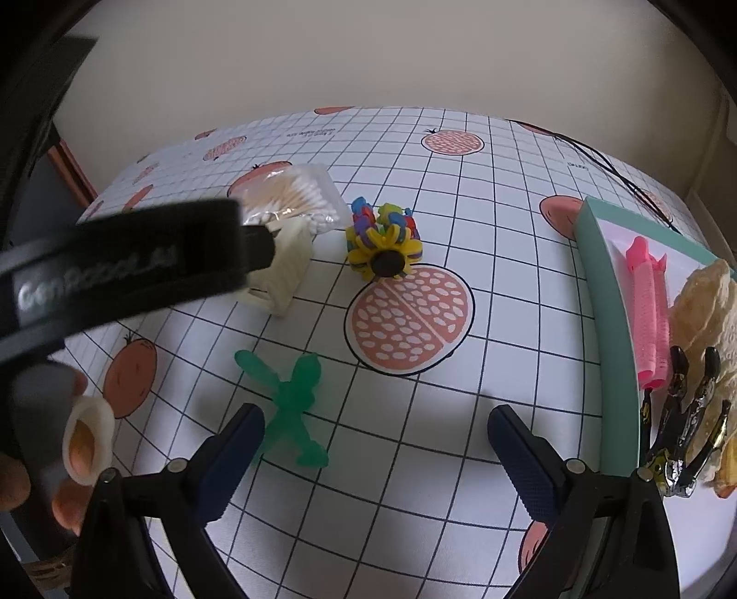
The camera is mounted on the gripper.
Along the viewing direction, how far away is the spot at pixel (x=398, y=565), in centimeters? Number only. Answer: 8.7
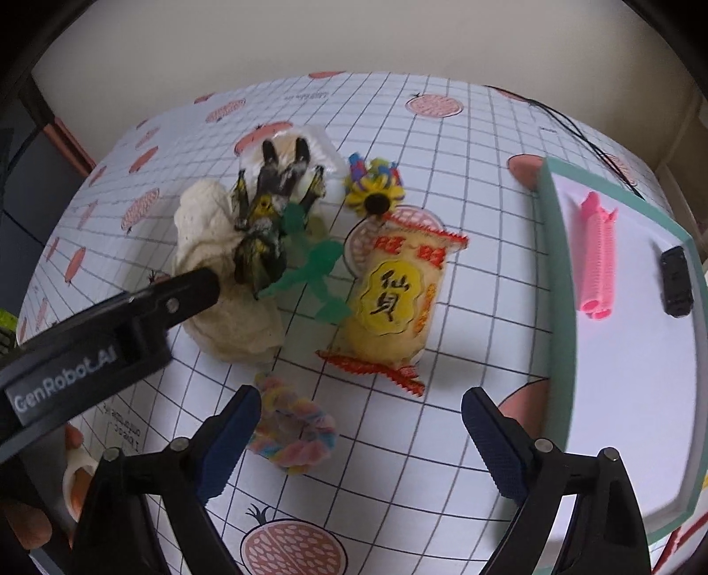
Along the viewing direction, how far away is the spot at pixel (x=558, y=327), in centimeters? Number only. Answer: 13.0
